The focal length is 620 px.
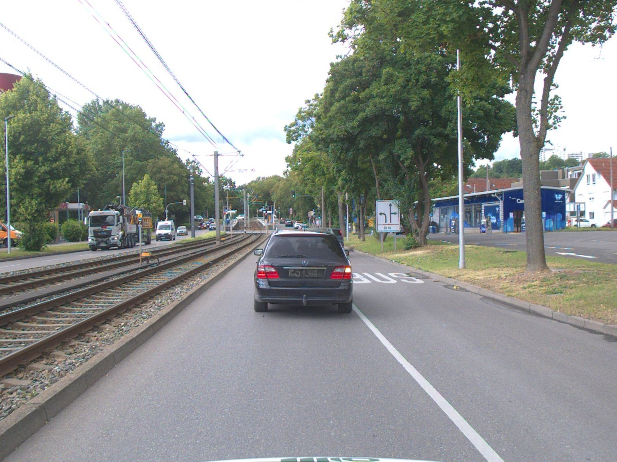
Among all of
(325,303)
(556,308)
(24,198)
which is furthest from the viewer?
(24,198)

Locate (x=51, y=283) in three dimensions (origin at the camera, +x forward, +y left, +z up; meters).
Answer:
(16.72, 6.96, -1.37)

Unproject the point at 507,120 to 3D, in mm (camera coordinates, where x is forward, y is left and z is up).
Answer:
(29496, -9367, 4972)

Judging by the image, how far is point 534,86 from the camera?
15.3 metres

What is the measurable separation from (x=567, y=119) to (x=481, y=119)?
13911mm

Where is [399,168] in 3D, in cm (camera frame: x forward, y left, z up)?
(3391, -493, 324)

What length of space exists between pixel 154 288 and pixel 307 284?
253 inches

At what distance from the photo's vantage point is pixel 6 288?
1668cm

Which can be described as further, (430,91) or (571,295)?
(430,91)

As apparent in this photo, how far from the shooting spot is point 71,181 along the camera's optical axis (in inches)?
1793

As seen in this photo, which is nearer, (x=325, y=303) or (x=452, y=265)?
(x=325, y=303)

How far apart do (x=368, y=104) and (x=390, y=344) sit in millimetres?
23256

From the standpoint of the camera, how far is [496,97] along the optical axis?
100ft

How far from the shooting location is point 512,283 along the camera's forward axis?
14414 millimetres

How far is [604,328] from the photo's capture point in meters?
9.42

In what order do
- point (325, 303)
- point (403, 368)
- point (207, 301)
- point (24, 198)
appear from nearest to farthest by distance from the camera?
1. point (403, 368)
2. point (325, 303)
3. point (207, 301)
4. point (24, 198)

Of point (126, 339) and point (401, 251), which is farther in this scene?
point (401, 251)

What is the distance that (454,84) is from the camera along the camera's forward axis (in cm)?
1611

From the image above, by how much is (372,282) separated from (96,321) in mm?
10054

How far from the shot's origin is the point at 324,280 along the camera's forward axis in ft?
33.4

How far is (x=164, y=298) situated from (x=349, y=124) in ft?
60.6

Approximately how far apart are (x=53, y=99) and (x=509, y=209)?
42660mm

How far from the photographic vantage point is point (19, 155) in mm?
41670
